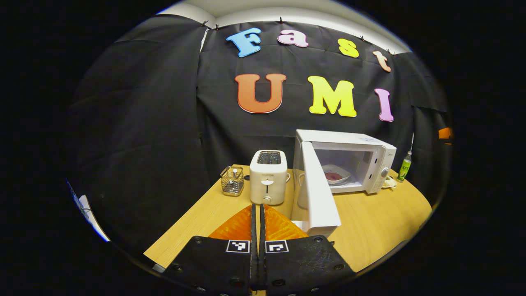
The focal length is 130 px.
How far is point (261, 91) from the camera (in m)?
0.690
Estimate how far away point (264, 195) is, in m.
0.385
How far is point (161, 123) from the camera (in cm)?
51.8
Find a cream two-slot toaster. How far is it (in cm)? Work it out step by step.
Location: (268, 176)
Endpoints: (250, 177), (287, 177)
Size in pixels = 287 - 250 = 37 px
Actual size ≈ 10.9 cm
Depth = focal length × actual size / size in pixels = 130 × 10.9 / 37 = 38.3 cm
